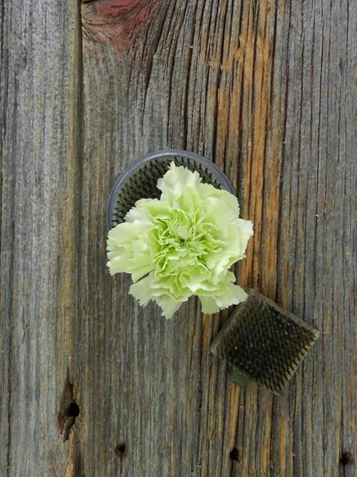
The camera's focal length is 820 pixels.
### Determine the physical width of the dark knot in wood located at (67, 410). Report lengths in cm. Format: JSON
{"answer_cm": 1.2}

### Check the length of the dark knot in wood located at (67, 410). Report lengths in cm. Format: JSON
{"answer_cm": 3.8}

### How long would a straight line from the gray plastic rim located at (156, 156) to the dark knot in wood located at (67, 410) be in cm? Format: JSON
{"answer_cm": 16.0}

### Estimate how far from the lens the dark knot in wood located at (67, 410) is. Report lengths in cm. Format: JSON
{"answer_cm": 48.9}

